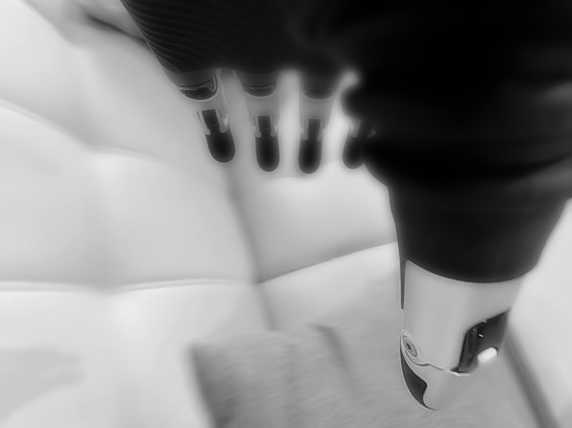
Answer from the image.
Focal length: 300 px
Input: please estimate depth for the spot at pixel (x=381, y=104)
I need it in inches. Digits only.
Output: 2.5
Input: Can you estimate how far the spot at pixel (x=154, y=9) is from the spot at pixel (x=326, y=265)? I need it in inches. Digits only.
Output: 20.4
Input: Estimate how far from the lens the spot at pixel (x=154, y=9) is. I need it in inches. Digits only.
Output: 2.9
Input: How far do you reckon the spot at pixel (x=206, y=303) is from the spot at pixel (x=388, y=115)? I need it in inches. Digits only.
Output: 15.7
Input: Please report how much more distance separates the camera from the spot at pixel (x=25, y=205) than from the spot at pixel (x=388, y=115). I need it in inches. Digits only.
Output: 8.5
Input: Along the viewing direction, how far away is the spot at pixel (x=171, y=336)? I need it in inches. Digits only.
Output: 13.5
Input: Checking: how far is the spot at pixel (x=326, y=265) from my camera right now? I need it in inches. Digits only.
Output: 22.0
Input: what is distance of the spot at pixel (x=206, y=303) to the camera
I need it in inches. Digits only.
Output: 16.2
